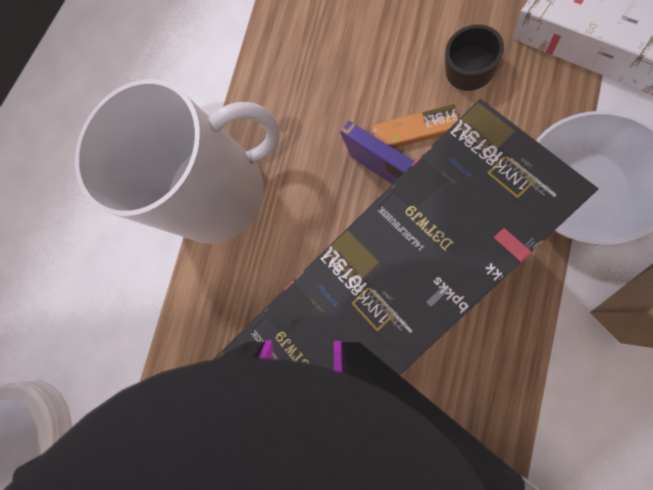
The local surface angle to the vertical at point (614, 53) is 0°.
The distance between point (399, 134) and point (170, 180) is 8 inches.
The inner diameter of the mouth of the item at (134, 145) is 3 inches.
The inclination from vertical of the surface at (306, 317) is 90°.
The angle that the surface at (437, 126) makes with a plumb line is 89°.
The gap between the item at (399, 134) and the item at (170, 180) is 3 inches.
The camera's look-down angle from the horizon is 73°.
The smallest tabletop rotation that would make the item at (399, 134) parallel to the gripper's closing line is 10°.
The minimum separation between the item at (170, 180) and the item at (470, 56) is 5 inches.
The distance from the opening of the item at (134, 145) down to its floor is 4 inches.
